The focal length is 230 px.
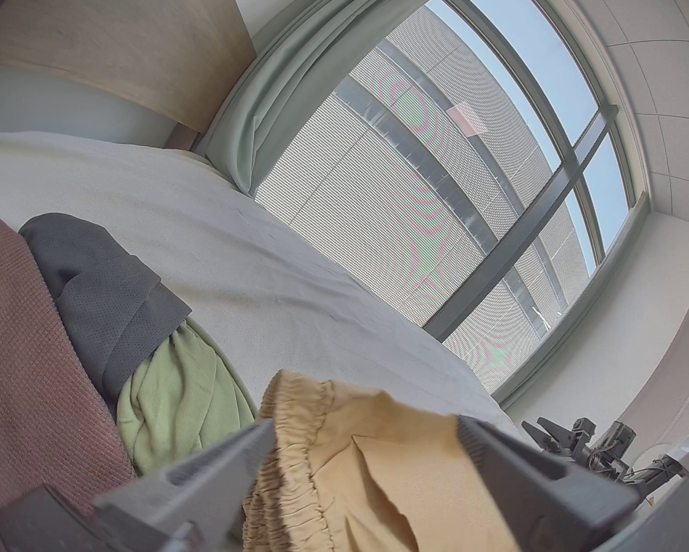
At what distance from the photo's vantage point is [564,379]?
1.245 metres

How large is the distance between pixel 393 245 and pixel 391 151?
47.5cm

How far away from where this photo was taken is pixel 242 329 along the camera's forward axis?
0.798 feet

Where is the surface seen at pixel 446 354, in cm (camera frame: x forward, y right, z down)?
(109.6, 53.2, 40.3)

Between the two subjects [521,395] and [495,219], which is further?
[521,395]

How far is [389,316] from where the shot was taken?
0.894 meters

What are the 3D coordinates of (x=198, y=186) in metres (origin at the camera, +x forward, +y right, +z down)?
(0.525, -0.371, -0.234)

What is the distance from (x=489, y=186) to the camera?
118.0cm

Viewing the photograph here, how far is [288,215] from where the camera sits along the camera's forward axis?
106.3 cm

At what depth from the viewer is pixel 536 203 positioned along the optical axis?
1205 mm

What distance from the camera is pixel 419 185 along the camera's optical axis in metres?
1.118

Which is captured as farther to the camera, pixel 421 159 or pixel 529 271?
pixel 529 271

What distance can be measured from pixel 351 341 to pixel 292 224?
789 millimetres

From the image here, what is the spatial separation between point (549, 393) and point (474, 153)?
185.9cm

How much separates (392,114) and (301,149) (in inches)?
18.30

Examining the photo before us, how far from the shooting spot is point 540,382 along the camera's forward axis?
1392 mm

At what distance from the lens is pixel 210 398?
120 millimetres

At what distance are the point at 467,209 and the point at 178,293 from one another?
4.541 ft

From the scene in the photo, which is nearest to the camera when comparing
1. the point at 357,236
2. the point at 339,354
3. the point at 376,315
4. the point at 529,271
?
the point at 339,354

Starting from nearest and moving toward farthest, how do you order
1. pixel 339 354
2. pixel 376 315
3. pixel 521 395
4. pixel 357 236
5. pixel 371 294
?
1. pixel 339 354
2. pixel 376 315
3. pixel 371 294
4. pixel 357 236
5. pixel 521 395

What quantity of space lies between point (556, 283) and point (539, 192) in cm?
72.7

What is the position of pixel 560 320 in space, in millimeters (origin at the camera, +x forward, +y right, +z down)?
(1405, 1758, 311)
